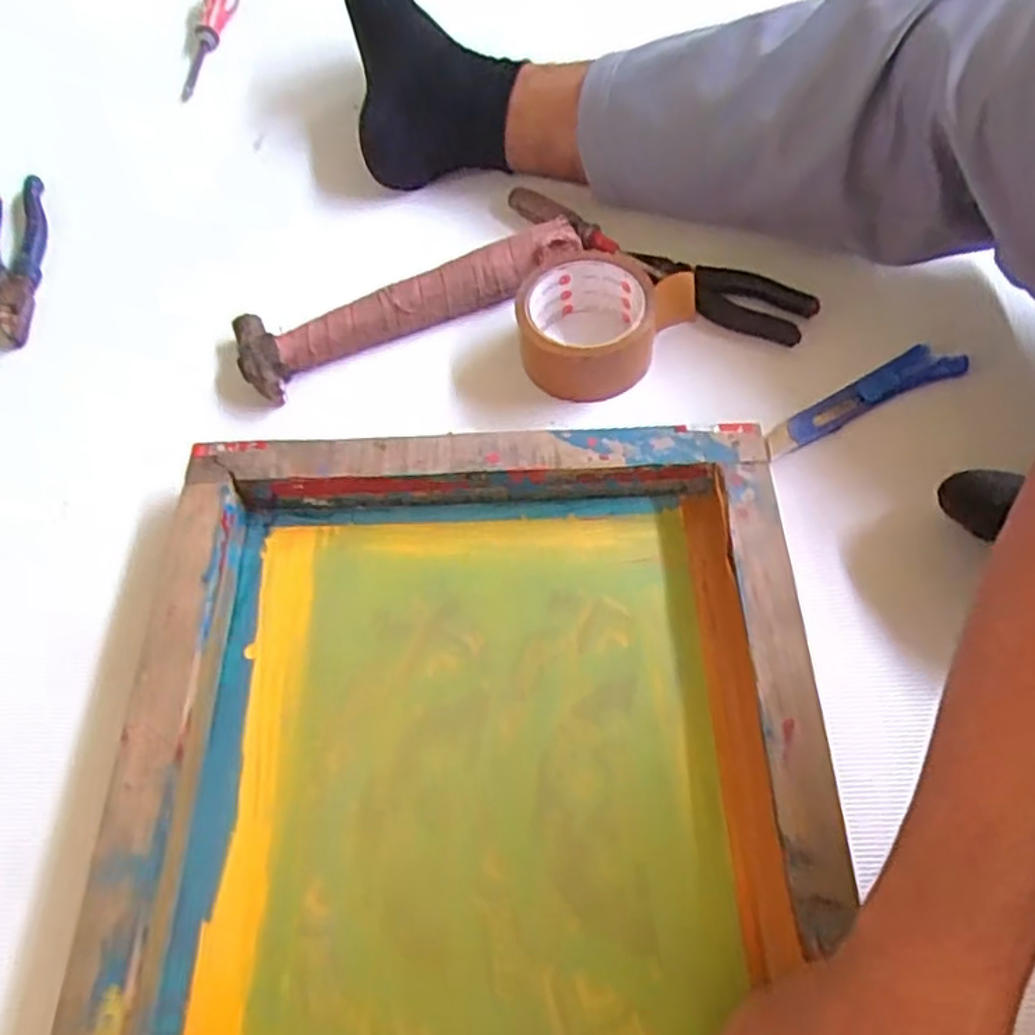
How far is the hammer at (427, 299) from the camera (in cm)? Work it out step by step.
Edge pixels: (238, 354), (581, 250)
Actual span across the line of sight ≈ 26.3 cm
Span in the image = √((581 - 238)² + (354 - 250)²) = 358 px
Focal length ≈ 810 px
Distance from the camera = focal length · actual span / span in the image = 810 · 26.3 / 358 = 59.5 cm
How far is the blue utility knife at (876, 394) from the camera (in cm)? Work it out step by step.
Edge pixels: (766, 446), (967, 355)
Actual span across the line of sight ≈ 14.8 cm
Span in the image = √((967 - 766)² + (446 - 355)²) = 221 px
Distance from the camera = focal length · actual span / span in the image = 810 · 14.8 / 221 = 54.2 cm
